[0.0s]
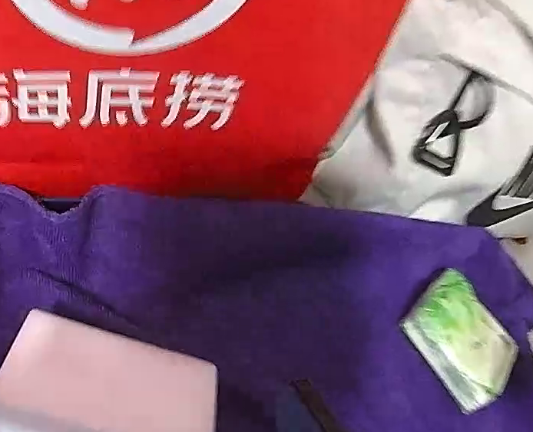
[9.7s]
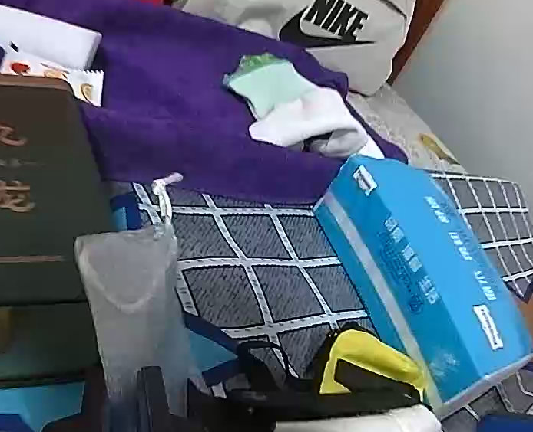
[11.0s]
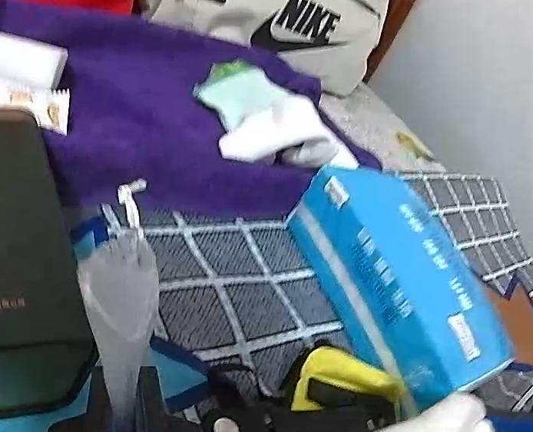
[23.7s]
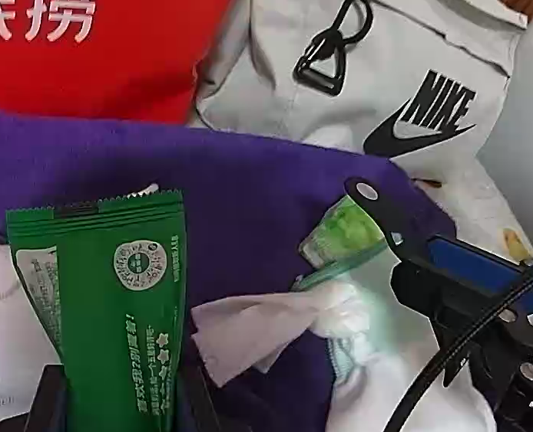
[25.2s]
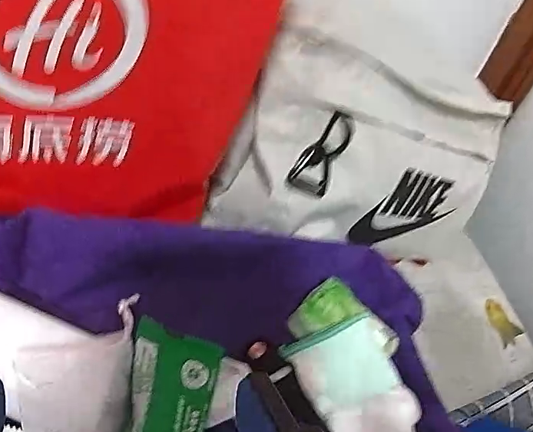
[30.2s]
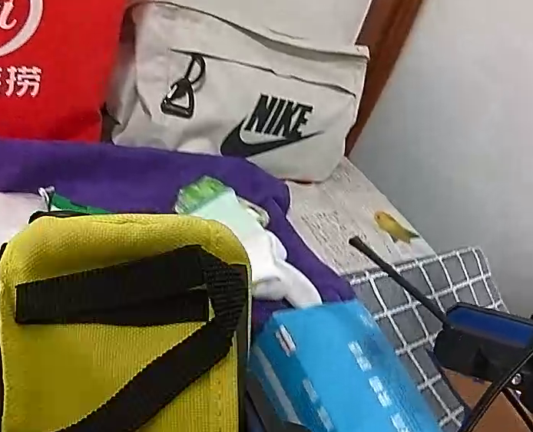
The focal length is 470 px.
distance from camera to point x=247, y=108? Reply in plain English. It's roughly 479 millimeters from the lens.
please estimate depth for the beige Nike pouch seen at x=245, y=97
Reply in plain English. 474 millimeters.
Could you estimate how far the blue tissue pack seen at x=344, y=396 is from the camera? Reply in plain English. The camera is 273 millimeters from the blue tissue pack seen at x=344, y=396.
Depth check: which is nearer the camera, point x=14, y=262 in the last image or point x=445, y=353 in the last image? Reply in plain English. point x=14, y=262 in the last image
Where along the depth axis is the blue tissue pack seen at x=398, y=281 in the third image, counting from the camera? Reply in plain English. Roughly 250 millimeters from the viewpoint.
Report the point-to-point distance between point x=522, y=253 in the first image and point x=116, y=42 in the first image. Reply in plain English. It's about 395 millimeters.
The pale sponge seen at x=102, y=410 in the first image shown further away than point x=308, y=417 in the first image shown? Yep
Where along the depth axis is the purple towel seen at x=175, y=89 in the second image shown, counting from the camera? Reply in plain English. About 349 millimeters.
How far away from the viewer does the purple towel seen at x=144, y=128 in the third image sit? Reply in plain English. I'd say 314 millimeters.
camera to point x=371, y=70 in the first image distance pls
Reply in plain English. Roughly 202 millimeters from the viewpoint.
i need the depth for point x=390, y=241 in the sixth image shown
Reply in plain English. Roughly 565 millimeters from the viewpoint.
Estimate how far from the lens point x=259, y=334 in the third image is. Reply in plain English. It's about 244 millimeters away.
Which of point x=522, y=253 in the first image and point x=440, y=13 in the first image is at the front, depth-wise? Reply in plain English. Point x=440, y=13 in the first image is nearer the lens.
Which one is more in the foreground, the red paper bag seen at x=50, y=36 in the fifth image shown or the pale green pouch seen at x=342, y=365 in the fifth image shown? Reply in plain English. Should be the red paper bag.
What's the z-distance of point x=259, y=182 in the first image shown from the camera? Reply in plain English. Its depth is about 239 millimeters.
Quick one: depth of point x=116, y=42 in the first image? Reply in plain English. 149 millimeters or so.
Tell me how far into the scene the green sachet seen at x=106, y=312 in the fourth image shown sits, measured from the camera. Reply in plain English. The camera is 115 millimeters from the green sachet seen at x=106, y=312 in the fourth image shown.
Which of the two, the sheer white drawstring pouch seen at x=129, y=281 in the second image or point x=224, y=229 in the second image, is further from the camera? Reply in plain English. Point x=224, y=229 in the second image, by depth.
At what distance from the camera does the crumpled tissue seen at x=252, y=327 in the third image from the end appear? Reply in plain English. Roughly 204 millimeters from the viewpoint.
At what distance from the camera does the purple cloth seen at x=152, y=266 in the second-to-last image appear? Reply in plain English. I'd estimate 293 millimeters.
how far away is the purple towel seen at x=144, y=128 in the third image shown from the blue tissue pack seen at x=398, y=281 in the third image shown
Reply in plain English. Estimated: 192 millimeters.
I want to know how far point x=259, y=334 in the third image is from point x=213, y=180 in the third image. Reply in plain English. The distance is about 92 millimeters.
